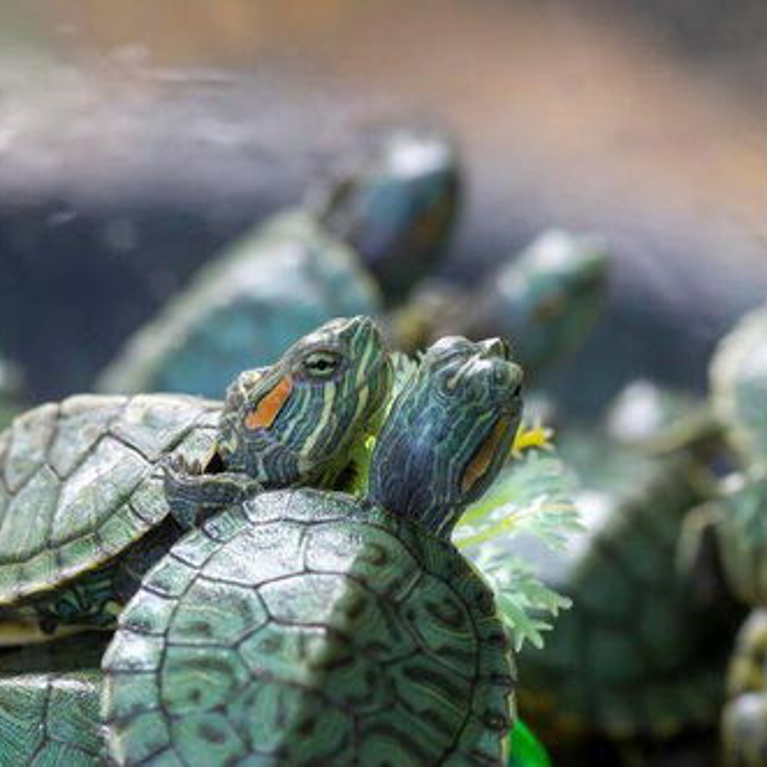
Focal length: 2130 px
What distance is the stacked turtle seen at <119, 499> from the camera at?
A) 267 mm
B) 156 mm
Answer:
A) 267 mm
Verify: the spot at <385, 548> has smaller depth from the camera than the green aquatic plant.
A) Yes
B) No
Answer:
A) Yes
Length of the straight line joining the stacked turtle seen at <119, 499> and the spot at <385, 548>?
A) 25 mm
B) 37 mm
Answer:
B) 37 mm
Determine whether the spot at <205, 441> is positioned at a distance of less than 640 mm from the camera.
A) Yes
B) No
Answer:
A) Yes
